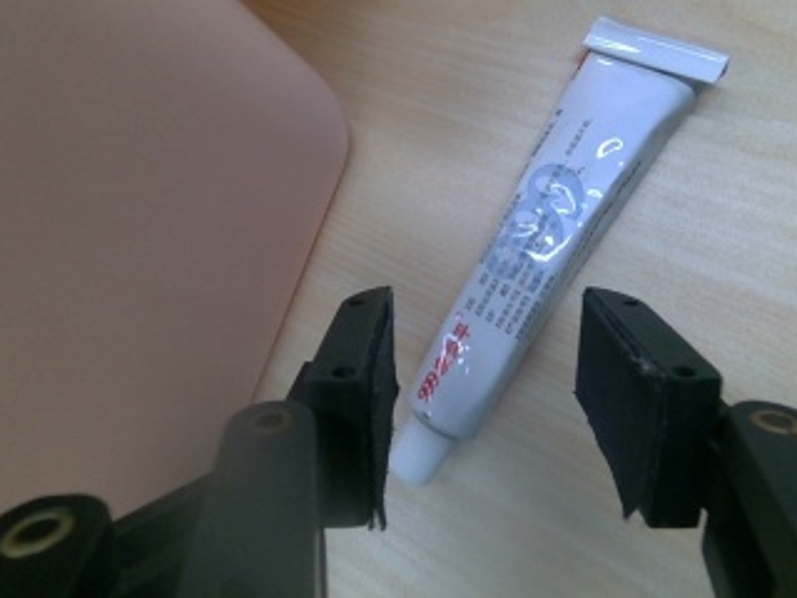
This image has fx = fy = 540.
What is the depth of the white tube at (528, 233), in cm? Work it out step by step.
Real span ≈ 10.9 cm
Opposite edges: (411, 404), (665, 37)
Apparent span = √((665 − 411)² + (404 − 37)²) = 446 px
Distance from the camera = focal length × real span / apparent span = 540 × 10.9 / 446 = 13.2 cm
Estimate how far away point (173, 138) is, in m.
0.101
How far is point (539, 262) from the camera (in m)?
0.132
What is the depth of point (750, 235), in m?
0.135
